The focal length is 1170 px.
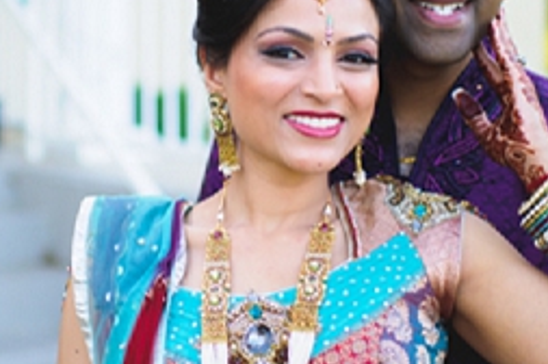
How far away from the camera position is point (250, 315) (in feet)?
5.81

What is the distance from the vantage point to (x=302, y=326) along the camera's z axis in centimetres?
174

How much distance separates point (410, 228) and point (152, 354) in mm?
438

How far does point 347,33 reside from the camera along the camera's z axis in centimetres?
175

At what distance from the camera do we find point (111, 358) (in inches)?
71.0

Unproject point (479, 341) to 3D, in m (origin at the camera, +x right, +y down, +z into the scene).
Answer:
(0.31, 0.24, 1.82)

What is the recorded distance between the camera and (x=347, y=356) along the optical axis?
5.70 feet

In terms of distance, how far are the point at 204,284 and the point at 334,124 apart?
317mm

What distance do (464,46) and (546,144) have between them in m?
0.29

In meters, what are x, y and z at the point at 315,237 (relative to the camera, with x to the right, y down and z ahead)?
(0.06, 0.09, 1.82)

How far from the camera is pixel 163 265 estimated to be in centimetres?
184

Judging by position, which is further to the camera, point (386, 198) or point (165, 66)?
point (165, 66)

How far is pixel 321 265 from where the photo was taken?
1794mm

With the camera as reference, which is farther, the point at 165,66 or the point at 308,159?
the point at 165,66

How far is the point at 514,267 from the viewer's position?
5.83ft

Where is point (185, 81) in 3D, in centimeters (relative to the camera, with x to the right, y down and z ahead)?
(-41, -46, 534)

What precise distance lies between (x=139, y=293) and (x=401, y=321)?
0.40m

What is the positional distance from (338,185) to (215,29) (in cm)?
34

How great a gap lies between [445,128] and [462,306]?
36 centimetres

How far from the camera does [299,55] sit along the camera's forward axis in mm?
1744

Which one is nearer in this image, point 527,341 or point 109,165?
point 527,341
